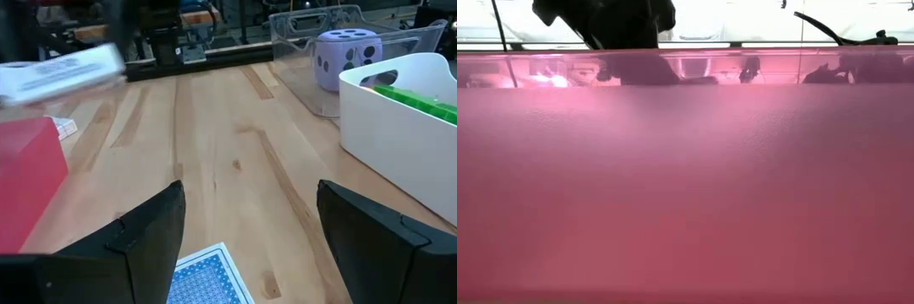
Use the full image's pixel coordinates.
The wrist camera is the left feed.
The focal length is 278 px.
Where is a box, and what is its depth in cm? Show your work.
Pixel: (51, 71)
Endpoints: (49, 60), (55, 96)
Apparent span = sqrt((55 - 49)^2 + (96 - 60)^2) = 36 px
Physical span: about 2.2 cm
Depth = focal length * physical span / apparent span = 278 * 2.2 / 36 = 17.0 cm
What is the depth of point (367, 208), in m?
0.080
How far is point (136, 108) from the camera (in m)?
0.475
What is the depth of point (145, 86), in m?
0.569
